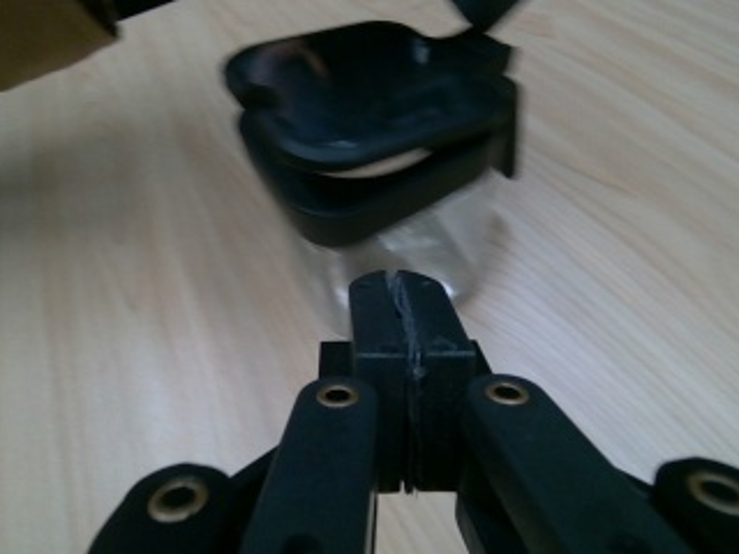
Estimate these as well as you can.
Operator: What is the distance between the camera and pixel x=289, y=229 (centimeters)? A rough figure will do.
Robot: 25 cm.
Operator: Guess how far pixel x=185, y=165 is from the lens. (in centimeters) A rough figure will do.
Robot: 29 cm.
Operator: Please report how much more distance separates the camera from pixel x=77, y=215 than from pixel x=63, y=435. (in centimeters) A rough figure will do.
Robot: 8 cm.
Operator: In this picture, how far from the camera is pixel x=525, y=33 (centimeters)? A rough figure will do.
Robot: 33 cm.
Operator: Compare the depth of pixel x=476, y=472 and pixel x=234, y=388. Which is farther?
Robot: Pixel x=234, y=388.
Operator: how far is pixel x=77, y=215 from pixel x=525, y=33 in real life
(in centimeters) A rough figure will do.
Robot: 30 cm.
